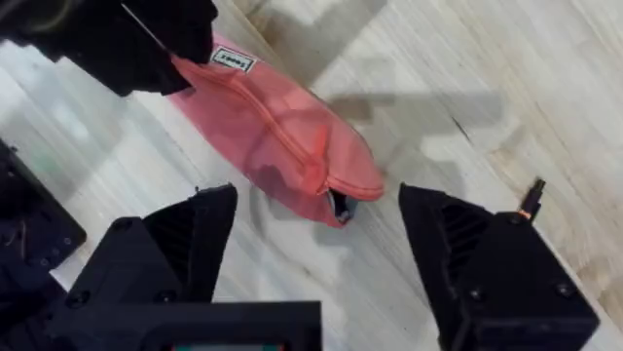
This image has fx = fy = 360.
Tell me the distance from the viewpoint to the bag seen at (297, 150). No need to be exact. Write numbers in words.
Answer: Two hundred sixty-nine millimetres.
Do you know how wide the bag seen at (297, 150) is? No need to be exact. Write numbers in words.
Answer: Ninety-two millimetres.
How long is the bag seen at (297, 150) physically? No need to be exact. Write numbers in words.
Answer: One hundred sixty-eight millimetres.
